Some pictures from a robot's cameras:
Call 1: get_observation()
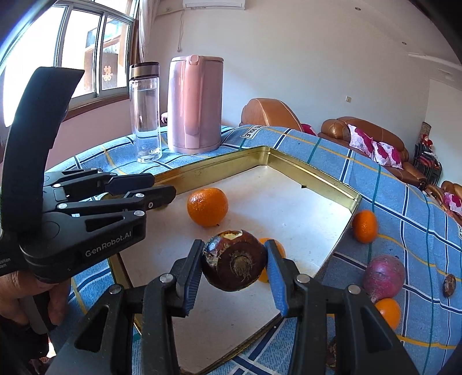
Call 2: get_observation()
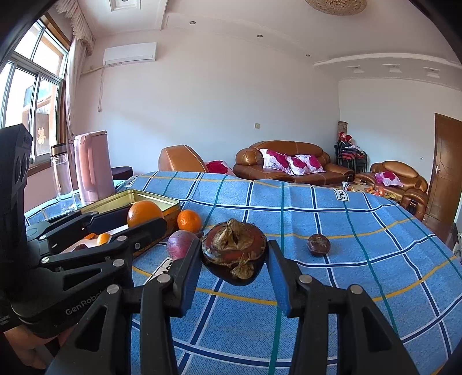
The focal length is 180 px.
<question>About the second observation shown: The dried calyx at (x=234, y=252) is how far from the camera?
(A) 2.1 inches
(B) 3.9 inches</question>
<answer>B</answer>
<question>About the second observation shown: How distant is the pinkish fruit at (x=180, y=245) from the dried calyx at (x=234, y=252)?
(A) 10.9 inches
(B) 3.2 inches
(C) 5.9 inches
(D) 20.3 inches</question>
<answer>C</answer>
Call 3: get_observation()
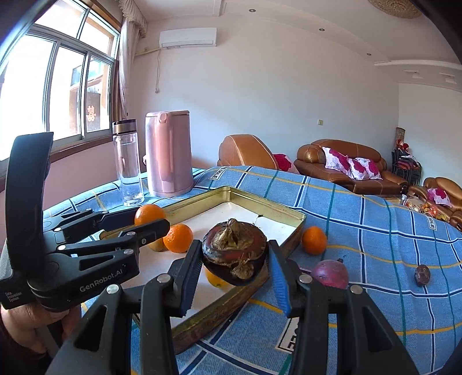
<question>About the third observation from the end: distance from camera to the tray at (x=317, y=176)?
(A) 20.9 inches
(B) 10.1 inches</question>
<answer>B</answer>
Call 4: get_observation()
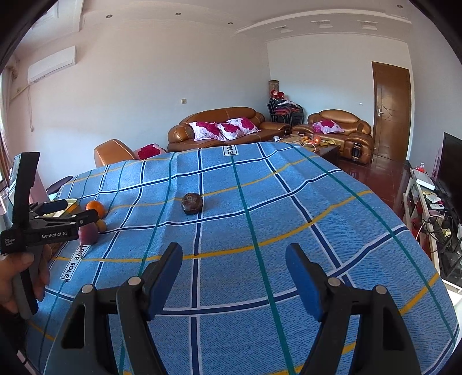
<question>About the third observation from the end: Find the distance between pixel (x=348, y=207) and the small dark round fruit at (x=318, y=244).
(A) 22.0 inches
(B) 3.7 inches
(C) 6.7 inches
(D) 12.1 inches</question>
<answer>C</answer>
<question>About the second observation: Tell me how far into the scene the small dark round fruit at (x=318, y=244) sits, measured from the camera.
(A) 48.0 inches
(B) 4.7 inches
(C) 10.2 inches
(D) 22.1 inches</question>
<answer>C</answer>
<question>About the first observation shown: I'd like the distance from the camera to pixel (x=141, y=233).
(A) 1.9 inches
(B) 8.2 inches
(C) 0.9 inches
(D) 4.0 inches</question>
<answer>D</answer>
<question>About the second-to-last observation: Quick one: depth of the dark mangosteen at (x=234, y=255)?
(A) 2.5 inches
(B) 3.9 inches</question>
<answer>B</answer>
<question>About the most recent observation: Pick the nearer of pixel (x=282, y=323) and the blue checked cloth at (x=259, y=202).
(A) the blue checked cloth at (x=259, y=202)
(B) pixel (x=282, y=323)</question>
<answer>B</answer>
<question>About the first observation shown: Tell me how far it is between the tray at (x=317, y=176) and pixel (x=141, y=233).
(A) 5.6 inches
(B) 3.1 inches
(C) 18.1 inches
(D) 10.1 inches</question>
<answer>D</answer>
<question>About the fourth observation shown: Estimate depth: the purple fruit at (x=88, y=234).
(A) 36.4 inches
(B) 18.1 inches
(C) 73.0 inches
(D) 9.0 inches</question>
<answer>D</answer>
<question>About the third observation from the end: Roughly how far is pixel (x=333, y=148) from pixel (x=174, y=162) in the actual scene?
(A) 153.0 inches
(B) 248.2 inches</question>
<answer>A</answer>
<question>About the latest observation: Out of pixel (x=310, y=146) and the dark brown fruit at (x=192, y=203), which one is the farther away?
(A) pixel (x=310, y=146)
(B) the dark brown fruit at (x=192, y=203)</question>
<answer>A</answer>
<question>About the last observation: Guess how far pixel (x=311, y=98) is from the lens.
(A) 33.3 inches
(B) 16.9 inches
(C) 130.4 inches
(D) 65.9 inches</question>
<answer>C</answer>
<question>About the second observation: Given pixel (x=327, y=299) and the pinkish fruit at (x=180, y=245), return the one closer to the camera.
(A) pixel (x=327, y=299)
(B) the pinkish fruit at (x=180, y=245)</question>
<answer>A</answer>
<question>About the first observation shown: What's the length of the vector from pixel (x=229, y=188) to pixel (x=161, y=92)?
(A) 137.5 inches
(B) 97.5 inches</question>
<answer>B</answer>
